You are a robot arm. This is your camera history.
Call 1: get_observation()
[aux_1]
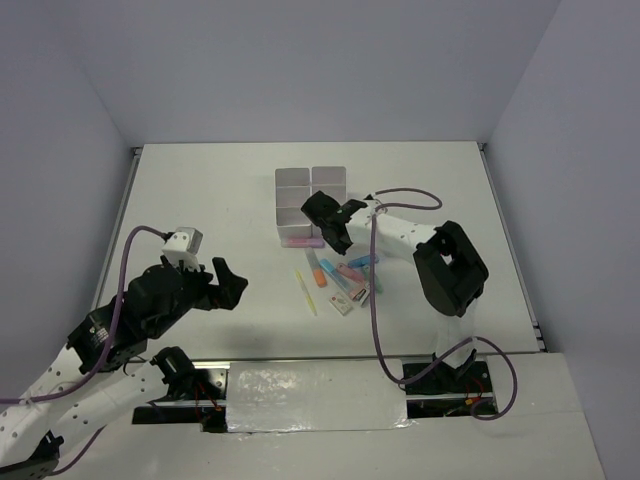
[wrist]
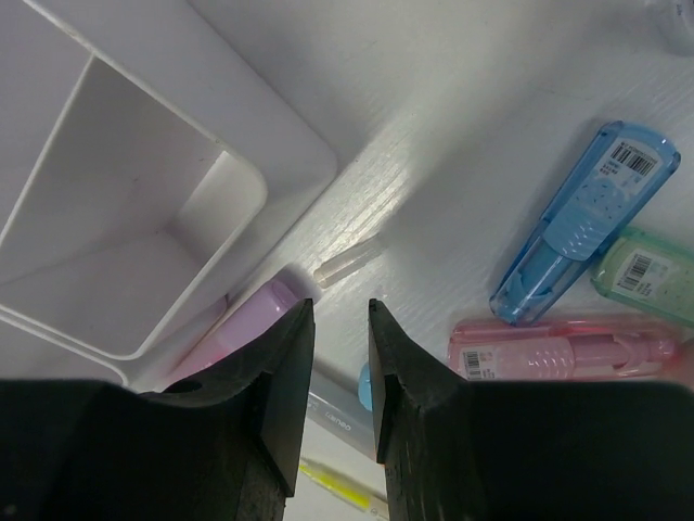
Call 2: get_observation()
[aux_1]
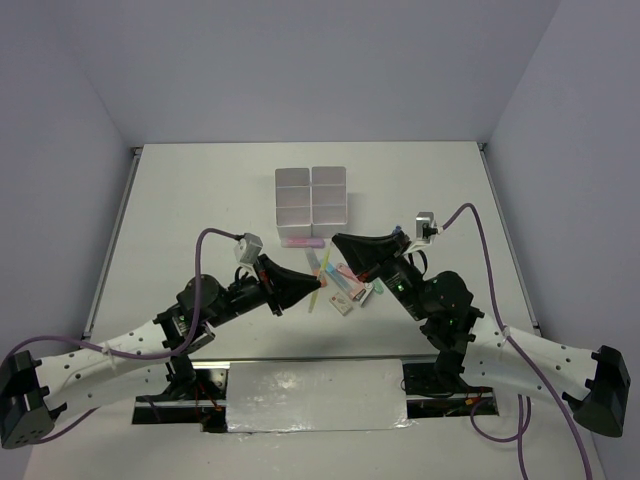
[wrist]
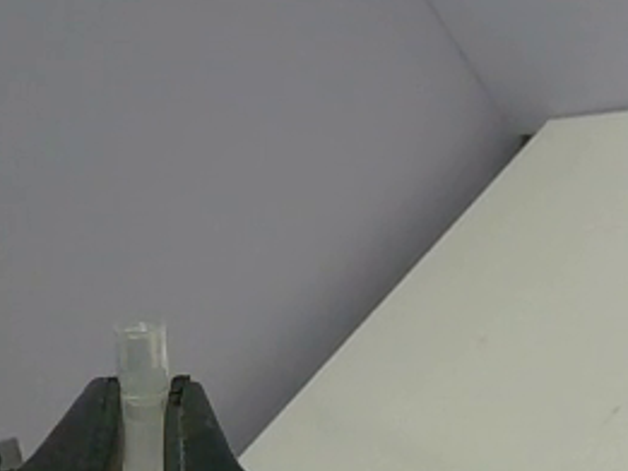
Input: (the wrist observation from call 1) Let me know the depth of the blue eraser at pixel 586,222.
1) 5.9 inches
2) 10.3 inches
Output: 1)
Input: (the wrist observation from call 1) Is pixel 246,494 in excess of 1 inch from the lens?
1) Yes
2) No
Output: 1)
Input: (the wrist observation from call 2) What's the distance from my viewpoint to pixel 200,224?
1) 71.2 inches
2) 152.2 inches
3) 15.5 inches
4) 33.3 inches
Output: 4)
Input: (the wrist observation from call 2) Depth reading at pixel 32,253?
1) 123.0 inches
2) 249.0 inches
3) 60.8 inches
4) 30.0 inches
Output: 4)
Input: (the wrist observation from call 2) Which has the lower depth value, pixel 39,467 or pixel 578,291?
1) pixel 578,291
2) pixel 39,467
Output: 2)
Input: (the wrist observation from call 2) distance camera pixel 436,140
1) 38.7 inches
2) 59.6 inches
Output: 1)
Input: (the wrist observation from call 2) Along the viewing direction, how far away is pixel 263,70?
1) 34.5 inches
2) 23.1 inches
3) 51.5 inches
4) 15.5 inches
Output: 1)
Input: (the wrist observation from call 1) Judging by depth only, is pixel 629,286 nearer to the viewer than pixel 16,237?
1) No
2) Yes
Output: 1)
